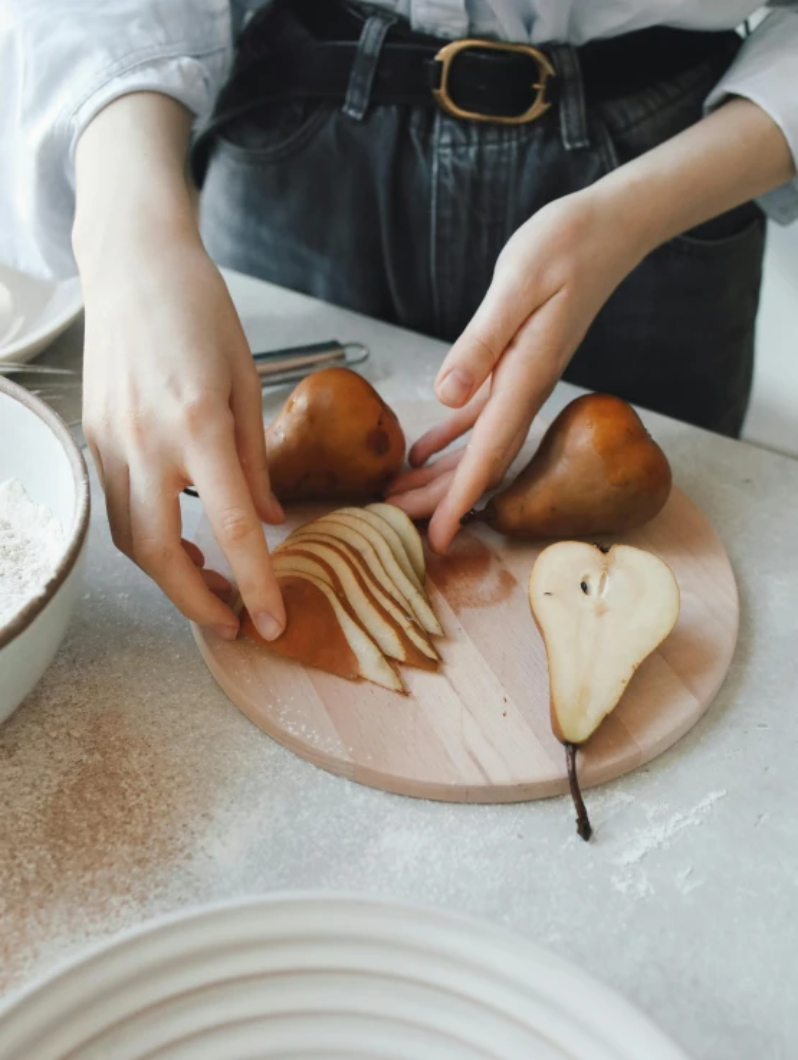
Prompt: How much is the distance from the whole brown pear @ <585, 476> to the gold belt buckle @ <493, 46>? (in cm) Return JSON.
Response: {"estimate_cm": 25.8}

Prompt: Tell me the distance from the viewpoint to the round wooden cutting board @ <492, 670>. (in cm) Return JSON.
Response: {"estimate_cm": 70.1}

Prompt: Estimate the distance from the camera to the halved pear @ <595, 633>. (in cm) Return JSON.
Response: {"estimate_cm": 68.4}

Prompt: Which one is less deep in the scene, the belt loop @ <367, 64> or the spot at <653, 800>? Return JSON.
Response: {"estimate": "spot at <653, 800>"}

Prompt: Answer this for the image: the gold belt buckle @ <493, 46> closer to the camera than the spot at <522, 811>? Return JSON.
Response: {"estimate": false}

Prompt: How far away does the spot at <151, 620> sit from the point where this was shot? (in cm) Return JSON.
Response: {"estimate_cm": 73.5}

